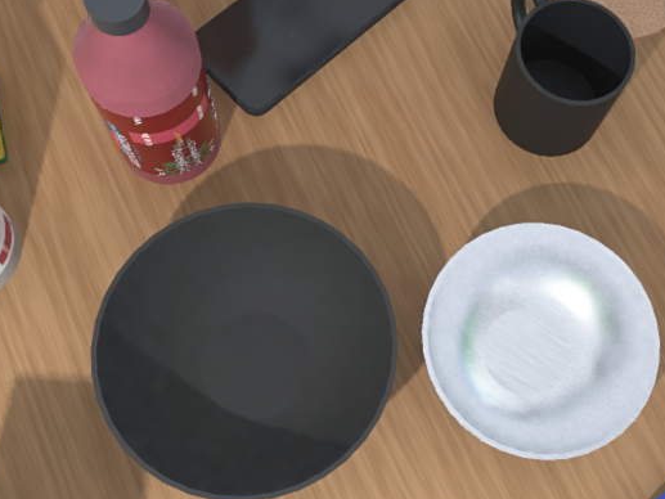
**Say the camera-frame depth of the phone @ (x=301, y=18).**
63.1 centimeters

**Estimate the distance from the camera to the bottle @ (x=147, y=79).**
48.3 centimeters

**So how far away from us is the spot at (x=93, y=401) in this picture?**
56.0 centimeters

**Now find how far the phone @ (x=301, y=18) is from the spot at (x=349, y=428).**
28.7 centimeters

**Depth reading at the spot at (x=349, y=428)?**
51.9 centimeters

